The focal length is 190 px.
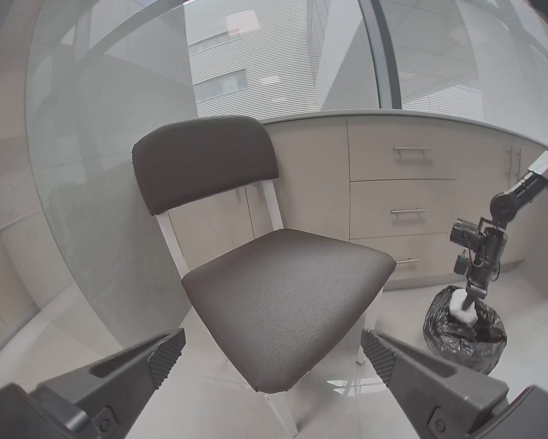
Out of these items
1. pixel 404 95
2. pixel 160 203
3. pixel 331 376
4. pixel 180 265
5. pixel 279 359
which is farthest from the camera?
pixel 404 95

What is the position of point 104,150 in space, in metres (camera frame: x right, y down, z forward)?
(-0.572, -0.250, 0.491)

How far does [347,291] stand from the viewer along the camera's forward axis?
0.288 metres

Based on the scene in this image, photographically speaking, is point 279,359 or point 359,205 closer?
point 279,359

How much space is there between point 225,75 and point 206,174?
3.640 feet

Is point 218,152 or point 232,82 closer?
point 218,152

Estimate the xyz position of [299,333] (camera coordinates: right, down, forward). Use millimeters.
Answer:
(36, 152, 226)

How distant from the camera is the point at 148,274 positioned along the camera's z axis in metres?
0.660

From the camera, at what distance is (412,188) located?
60.7cm

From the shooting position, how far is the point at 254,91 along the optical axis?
3.786 feet

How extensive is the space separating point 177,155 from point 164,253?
0.559 metres

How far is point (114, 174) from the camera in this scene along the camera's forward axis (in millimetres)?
541

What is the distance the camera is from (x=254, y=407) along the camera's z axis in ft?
1.375

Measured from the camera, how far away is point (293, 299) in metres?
0.293

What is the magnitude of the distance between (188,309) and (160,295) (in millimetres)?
239

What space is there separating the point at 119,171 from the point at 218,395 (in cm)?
86.4

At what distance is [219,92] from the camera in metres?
1.157

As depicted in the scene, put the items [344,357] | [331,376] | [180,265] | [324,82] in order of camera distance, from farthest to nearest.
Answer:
[324,82] → [344,357] → [331,376] → [180,265]

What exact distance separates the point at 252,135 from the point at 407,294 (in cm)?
97.6

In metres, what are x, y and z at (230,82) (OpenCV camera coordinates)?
(-0.290, -0.937, 1.133)

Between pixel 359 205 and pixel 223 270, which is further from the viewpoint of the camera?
pixel 359 205

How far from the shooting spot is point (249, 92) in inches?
45.55

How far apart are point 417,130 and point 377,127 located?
0.152 meters
